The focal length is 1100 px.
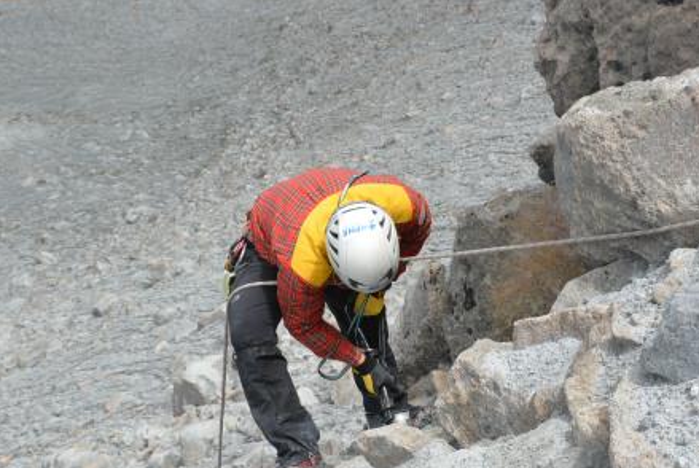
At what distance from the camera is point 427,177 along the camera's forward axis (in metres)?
11.6

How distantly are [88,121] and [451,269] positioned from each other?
35.3 feet

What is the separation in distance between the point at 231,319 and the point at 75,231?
8177 millimetres

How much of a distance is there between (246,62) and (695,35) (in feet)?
40.0

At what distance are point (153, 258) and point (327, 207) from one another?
7074mm

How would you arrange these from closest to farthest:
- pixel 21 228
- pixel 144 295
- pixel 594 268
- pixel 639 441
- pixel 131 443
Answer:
pixel 639 441
pixel 594 268
pixel 131 443
pixel 144 295
pixel 21 228

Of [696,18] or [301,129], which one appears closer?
[696,18]

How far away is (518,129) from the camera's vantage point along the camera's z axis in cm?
1189

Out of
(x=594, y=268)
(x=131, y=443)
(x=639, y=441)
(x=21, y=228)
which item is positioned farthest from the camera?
(x=21, y=228)

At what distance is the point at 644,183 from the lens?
184 inches

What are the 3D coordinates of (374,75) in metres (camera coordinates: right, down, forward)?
(0.36, -2.21, 15.41)

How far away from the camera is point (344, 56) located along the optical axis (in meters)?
16.4

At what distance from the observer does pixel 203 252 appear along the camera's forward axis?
11.8 meters

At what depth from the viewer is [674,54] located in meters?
5.80

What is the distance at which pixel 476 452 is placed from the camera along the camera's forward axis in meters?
4.17

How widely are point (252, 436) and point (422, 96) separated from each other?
25.5 ft

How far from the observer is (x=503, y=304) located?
599 cm

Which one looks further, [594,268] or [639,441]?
[594,268]

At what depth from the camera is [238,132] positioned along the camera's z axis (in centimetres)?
1524

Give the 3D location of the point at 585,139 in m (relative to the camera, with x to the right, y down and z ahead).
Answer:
(1.03, -0.41, 4.80)

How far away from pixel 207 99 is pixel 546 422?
1294 centimetres

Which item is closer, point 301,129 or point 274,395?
point 274,395

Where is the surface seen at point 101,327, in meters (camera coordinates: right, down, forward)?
(-2.43, 0.91, 10.73)
